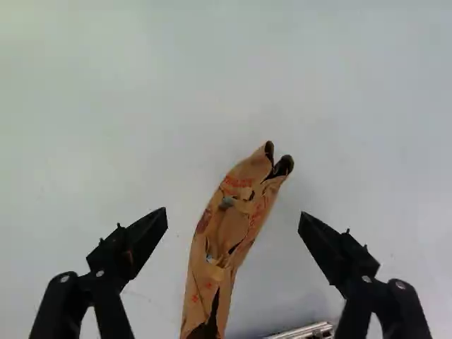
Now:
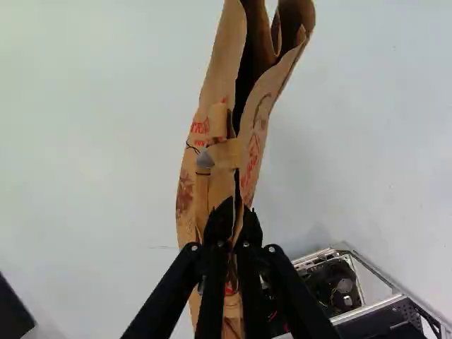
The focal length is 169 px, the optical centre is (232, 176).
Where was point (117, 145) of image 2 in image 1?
[103, 160]
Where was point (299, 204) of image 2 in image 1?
[295, 261]
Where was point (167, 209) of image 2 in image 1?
hidden
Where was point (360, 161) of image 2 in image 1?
[364, 221]
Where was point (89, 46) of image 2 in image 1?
[102, 57]
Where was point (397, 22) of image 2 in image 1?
[404, 93]
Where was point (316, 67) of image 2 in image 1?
[326, 121]
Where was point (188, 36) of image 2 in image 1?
[205, 69]
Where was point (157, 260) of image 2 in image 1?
hidden
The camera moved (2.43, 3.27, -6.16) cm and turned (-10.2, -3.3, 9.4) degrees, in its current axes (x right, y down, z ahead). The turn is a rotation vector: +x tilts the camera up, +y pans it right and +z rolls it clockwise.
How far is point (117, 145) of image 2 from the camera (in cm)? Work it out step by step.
Match in image 1: (103, 160)
Lens distortion: small
Corrected for the turn = (103, 160) rotated by (10.2, 3.3, -9.4) degrees = (112, 151)
Disparity in y = 151 - 145 = 6 px, too small to triangulate
Depth ≈ 63.6 cm
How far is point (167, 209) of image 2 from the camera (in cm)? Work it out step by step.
Match in image 1: hidden, so can't triangulate
Depth ≈ 65.8 cm
